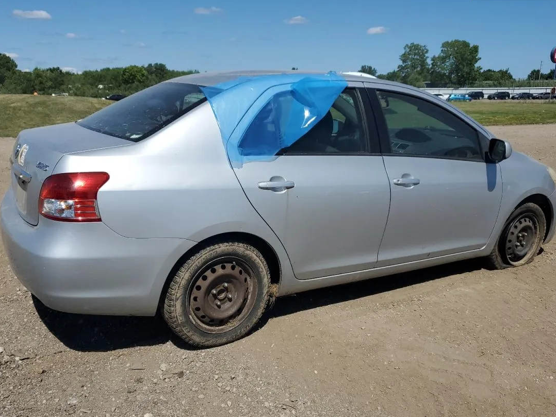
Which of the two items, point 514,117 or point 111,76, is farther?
point 111,76

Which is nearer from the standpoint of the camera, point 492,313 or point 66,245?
point 66,245

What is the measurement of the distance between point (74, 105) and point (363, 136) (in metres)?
24.2

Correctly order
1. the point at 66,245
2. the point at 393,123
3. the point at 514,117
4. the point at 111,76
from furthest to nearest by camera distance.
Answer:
the point at 111,76 → the point at 514,117 → the point at 393,123 → the point at 66,245

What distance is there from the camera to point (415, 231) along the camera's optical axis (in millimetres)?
4402

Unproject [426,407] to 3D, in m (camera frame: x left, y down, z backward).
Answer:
(-0.87, 1.17, -3.14)

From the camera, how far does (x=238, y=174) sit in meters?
3.49

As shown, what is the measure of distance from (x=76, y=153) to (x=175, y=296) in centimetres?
107

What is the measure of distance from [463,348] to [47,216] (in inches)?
116

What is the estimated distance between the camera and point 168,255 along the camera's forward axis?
329 centimetres

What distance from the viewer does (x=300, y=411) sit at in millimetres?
3038

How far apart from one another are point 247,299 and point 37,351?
145cm

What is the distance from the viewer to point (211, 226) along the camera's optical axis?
11.1 feet

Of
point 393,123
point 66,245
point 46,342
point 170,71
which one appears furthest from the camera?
point 170,71

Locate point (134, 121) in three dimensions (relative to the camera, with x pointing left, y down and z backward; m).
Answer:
(1.01, -0.61, -3.75)

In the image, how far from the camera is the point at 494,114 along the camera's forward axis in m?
37.4

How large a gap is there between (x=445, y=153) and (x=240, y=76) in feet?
6.14

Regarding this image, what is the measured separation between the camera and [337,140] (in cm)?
403

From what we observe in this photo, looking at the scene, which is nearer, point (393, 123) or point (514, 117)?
point (393, 123)

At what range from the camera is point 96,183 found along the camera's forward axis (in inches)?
121

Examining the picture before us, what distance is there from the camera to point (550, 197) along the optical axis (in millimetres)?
5381

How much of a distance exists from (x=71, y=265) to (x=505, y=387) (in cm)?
277

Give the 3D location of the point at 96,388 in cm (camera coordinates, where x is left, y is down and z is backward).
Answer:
(109, 108, -316)
